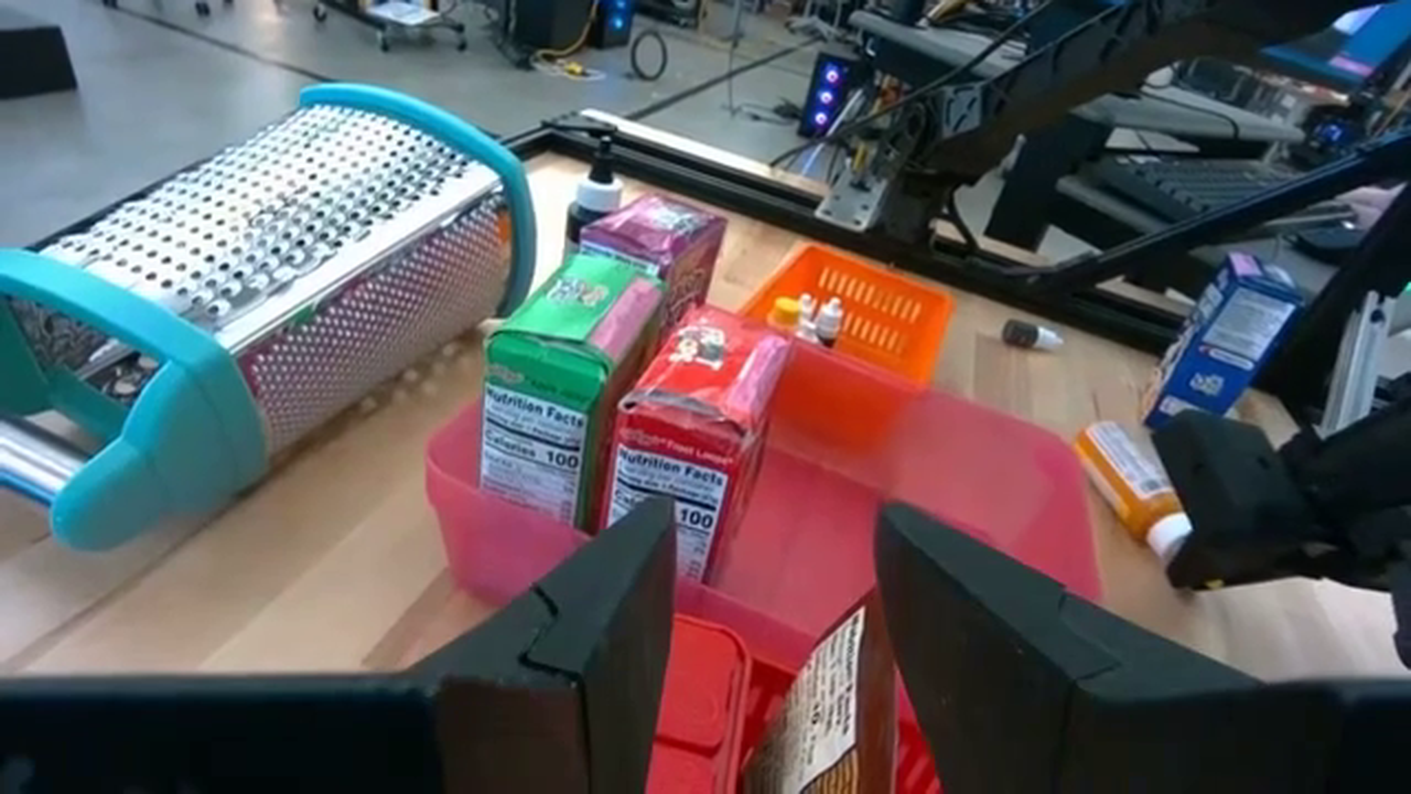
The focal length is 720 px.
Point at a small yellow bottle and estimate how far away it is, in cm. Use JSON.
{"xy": [1125, 473], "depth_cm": 40.9}
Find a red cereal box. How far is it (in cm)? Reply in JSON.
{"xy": [693, 415], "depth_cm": 21.0}
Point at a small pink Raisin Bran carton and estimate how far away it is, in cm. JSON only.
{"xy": [664, 234], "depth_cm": 30.0}
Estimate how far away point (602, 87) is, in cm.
414.7
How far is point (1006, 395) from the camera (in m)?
0.521
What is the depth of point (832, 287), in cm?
52.0
